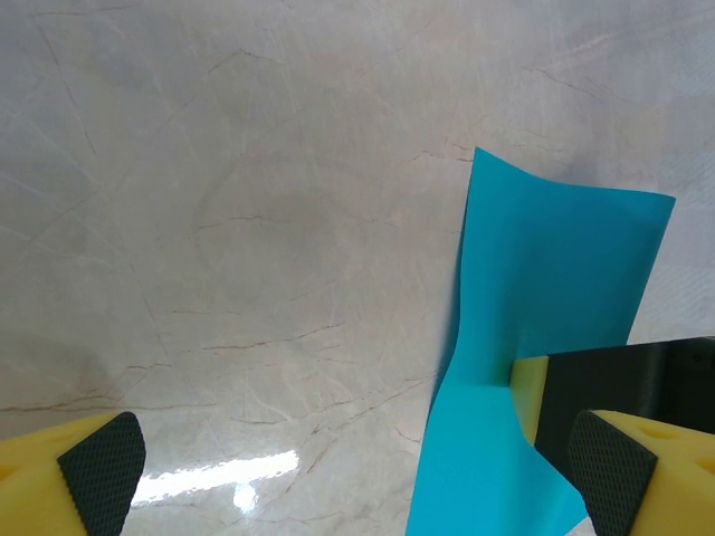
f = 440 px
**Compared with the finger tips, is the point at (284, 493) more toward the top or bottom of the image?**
bottom

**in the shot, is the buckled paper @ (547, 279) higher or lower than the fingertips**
higher

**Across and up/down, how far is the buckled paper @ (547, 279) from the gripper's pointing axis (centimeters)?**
right 9.4 cm and down 2.4 cm

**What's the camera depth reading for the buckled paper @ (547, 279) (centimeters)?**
approx. 21.0 cm

